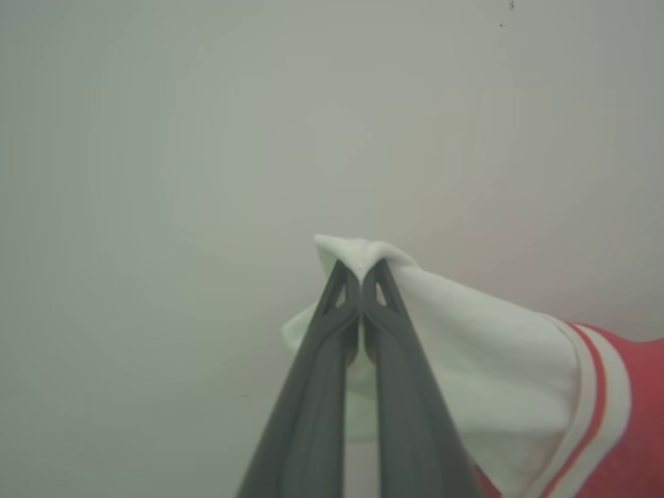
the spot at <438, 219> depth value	28 centimeters.
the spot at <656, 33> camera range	24 centimeters.
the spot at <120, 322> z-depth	31 centimeters.
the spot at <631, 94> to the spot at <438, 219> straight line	20 centimeters.
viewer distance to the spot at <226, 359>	32 centimeters.
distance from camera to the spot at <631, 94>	25 centimeters.
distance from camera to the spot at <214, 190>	28 centimeters.
